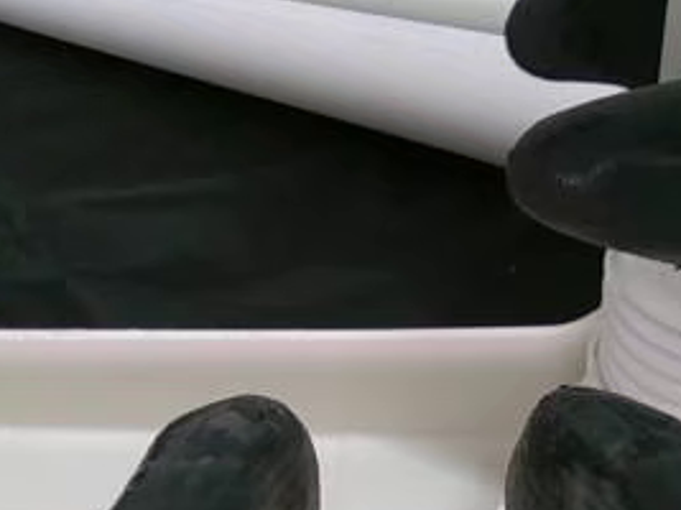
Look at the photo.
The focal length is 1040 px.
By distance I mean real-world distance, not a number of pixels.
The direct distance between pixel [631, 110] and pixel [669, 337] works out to 5.3 centimeters.
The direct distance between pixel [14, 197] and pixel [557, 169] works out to 28.6 centimeters.
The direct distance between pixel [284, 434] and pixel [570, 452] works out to 2.4 centimeters.
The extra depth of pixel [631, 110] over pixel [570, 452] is 6.2 centimeters.
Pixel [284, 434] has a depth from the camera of 8.8 centimeters.
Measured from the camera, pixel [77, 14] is 42.4 centimeters away.
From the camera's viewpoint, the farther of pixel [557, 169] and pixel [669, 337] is pixel [669, 337].
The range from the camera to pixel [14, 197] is 39.1 centimeters.
